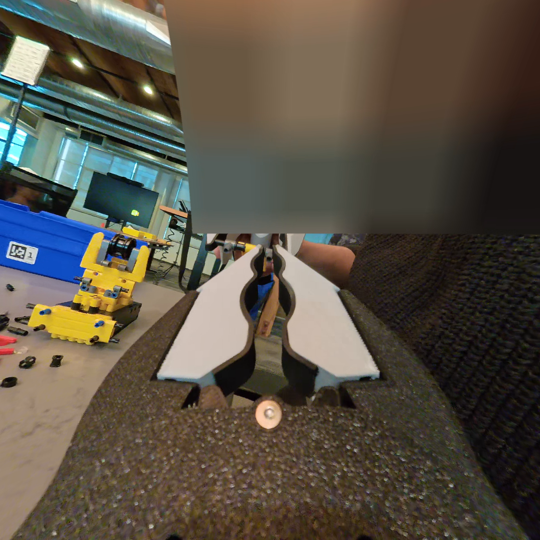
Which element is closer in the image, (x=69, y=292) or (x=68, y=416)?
(x=68, y=416)

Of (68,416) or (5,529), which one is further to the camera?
(68,416)

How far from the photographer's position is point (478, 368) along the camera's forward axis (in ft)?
0.439

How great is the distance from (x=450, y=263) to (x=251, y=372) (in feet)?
0.596

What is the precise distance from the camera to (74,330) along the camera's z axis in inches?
9.15

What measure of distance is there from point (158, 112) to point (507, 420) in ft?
18.725

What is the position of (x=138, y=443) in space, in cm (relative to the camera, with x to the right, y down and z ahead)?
(-2.7, 3.6, 4.7)

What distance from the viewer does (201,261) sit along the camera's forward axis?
5.747 feet

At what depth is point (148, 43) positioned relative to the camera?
7.251 feet

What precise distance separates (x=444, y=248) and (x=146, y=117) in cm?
558.9

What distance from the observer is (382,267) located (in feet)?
0.753

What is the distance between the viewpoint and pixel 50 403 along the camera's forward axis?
0.158 meters

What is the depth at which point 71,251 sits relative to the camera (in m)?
0.408

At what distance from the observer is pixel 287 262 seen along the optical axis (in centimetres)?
11.6

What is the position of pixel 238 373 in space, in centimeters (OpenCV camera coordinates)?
(-1.0, 3.2, 7.1)

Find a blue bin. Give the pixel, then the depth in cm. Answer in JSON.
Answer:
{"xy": [44, 233], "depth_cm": 39.5}

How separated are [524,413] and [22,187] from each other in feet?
7.932
